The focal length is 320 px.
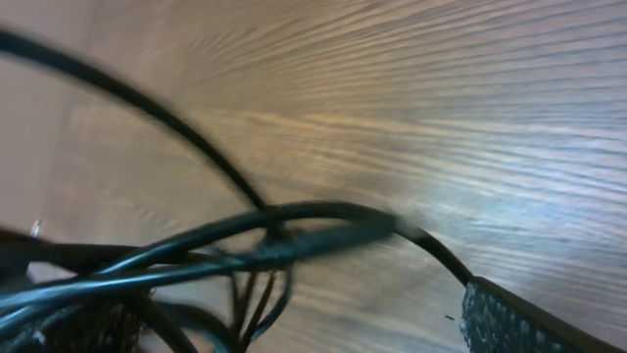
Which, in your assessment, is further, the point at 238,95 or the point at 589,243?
the point at 238,95

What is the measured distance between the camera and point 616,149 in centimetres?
19.4

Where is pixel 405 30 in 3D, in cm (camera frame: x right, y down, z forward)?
(8.8, -13.4, 29.4)

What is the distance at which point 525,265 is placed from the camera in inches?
8.27

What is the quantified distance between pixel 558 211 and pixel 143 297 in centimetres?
23.9

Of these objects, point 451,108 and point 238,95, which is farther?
point 238,95

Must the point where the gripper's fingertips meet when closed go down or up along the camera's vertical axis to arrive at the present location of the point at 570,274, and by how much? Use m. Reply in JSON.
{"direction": "down", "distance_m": 0.027}

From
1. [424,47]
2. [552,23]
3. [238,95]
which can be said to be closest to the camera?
[552,23]

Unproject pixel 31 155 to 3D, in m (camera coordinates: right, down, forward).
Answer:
(-0.685, -0.048, 0.773)

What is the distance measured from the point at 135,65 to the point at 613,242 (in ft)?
2.43

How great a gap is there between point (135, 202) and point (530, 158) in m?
0.55

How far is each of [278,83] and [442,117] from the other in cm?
19.9

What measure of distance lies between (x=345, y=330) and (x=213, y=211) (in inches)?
8.77

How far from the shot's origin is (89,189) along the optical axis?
2.151 feet

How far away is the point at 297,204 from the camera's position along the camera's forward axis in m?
0.31

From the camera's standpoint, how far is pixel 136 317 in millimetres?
85

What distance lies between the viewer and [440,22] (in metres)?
0.28

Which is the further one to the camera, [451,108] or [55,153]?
[55,153]

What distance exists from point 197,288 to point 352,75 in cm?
31.6

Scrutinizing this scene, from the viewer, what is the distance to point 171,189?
473mm

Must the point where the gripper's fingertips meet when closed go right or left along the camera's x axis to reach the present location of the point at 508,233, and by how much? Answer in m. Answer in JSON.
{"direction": "right", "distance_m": 0.138}

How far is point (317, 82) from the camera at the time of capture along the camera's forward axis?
34.4cm

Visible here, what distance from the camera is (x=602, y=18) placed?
0.21m

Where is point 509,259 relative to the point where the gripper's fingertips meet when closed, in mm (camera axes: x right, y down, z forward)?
(137, 23, 121)

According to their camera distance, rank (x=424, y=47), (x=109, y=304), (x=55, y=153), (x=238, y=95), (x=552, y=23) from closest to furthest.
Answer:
(x=109, y=304)
(x=552, y=23)
(x=424, y=47)
(x=238, y=95)
(x=55, y=153)

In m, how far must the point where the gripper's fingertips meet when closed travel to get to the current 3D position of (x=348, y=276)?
0.20

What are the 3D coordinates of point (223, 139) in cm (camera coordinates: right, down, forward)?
(-11.5, -4.7, 42.2)
